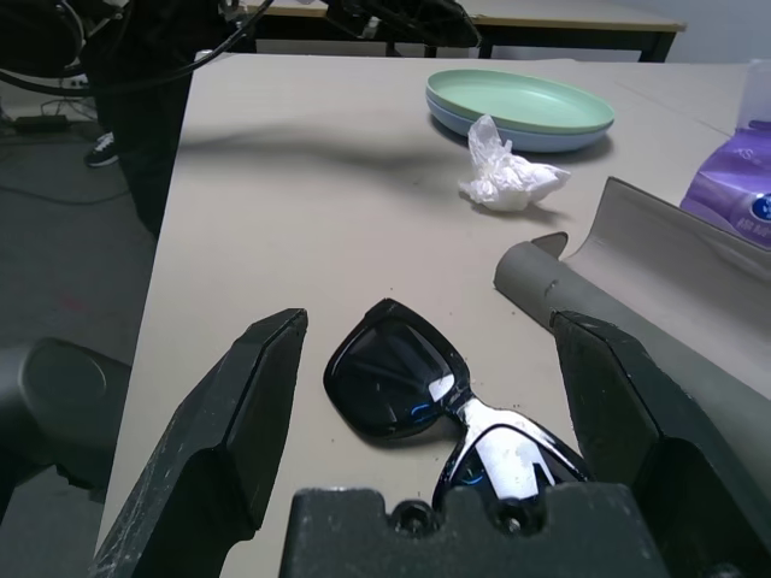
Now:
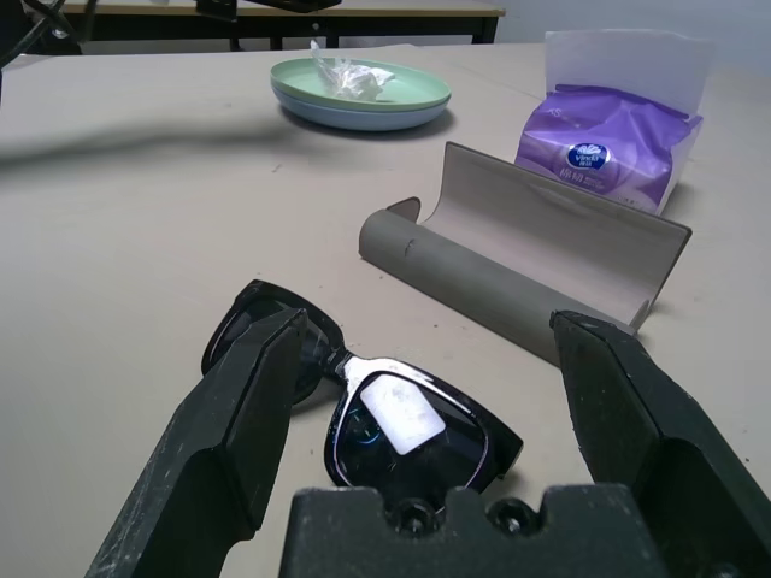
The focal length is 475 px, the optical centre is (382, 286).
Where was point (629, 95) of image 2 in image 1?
out of view
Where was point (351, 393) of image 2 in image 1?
[469, 441]
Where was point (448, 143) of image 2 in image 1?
[610, 179]
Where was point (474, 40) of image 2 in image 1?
[642, 57]
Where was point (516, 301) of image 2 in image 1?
[670, 372]
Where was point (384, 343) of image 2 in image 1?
[506, 389]
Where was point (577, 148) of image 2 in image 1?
[766, 198]
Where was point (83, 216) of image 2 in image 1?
[239, 208]
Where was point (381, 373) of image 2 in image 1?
[504, 427]
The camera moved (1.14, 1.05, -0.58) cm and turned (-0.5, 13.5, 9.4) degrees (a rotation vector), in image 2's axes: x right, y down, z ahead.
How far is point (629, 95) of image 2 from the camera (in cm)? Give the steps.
Same point in image 1: out of view, so can't triangulate
Depth by eye ~ 35.5 cm
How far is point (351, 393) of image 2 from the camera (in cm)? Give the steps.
Same point in image 1: (469, 441)
Lens distortion: small
Corrected for the turn = (469, 441) rotated by (0.5, -13.5, -9.4) degrees = (380, 426)
Shift in y = 426 - 393 = 33 px
Pixels from centre = 426 - 286 = 140 px
Depth = (focal length * move down - pixels from centre * move ahead) / shift = (475 * 1.05 - 140 * (-0.58)) / 33 = (498.75 - (-81.2)) / 33 = 579.95 / 33 = 17.6 cm
